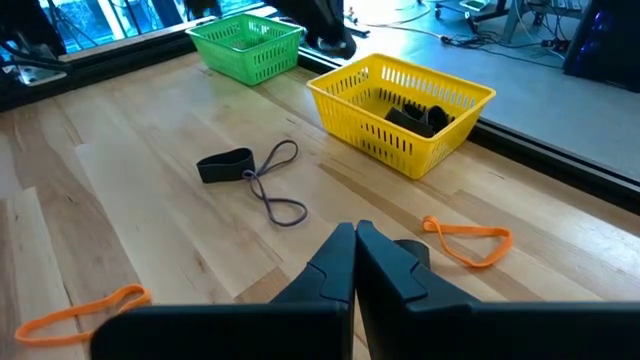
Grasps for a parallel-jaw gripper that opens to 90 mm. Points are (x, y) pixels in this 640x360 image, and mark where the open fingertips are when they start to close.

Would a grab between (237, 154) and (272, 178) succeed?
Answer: Yes

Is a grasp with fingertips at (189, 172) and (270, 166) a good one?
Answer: Yes

